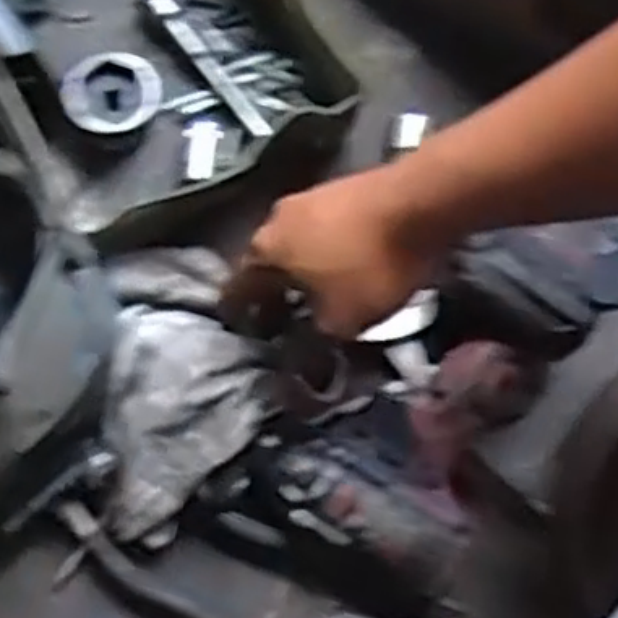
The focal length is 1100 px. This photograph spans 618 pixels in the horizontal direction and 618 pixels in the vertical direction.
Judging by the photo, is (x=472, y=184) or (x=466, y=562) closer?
(x=472, y=184)

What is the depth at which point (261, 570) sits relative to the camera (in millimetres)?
661

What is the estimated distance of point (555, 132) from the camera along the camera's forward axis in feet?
1.399

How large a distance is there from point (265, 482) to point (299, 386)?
63 millimetres

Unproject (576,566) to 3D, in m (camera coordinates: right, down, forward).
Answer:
(0.154, 0.148, 0.665)

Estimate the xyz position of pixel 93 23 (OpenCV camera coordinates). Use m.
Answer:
(-0.146, -0.193, 0.723)

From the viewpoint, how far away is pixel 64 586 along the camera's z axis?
0.652m

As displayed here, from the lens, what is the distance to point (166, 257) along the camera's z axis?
661 millimetres

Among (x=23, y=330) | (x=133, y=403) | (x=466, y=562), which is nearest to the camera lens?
(x=23, y=330)

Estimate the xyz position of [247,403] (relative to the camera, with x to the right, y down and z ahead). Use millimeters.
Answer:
(-34, 52, 614)

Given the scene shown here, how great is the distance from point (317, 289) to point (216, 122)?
0.213 meters

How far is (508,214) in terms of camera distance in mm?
476

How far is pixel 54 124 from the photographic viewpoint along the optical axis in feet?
2.168

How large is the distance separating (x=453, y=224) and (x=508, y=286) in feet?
0.446

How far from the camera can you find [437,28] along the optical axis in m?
0.744

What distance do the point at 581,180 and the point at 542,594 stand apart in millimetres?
306

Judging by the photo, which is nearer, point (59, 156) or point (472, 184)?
point (472, 184)

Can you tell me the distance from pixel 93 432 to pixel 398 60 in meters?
0.321

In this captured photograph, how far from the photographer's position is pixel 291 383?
0.611 meters

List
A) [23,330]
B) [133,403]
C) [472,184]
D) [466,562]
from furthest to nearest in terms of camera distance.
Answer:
[466,562], [133,403], [23,330], [472,184]

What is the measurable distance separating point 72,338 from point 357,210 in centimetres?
16.0

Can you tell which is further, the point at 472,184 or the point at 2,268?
the point at 2,268

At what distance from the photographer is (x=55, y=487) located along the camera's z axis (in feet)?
2.039
